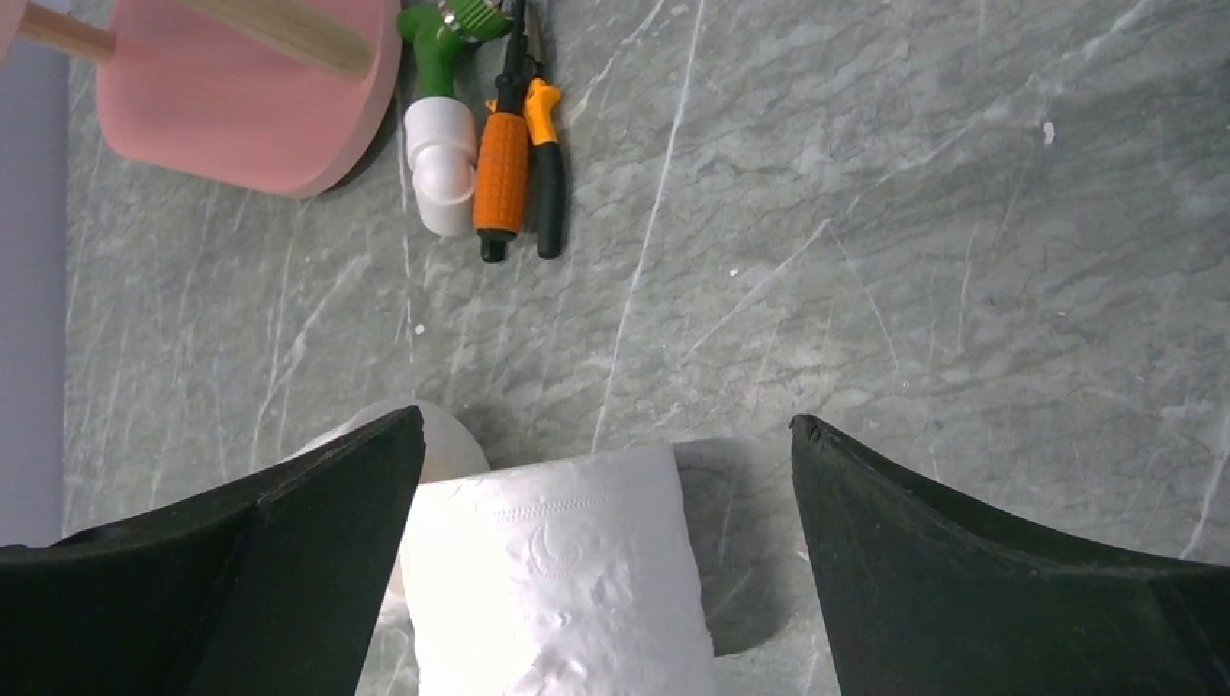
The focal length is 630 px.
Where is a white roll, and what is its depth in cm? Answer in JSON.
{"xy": [553, 580], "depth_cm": 20.8}
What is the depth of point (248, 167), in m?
0.440
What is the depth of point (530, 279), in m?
0.346
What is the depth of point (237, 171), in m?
0.448
